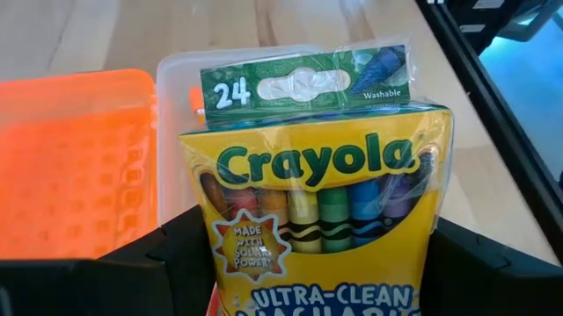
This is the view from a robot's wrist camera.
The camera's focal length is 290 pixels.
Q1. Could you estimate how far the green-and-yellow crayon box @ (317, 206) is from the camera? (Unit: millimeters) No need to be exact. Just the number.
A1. 71

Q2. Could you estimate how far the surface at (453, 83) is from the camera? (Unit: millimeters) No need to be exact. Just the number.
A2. 270

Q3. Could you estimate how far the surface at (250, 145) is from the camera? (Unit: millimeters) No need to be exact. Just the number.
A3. 70

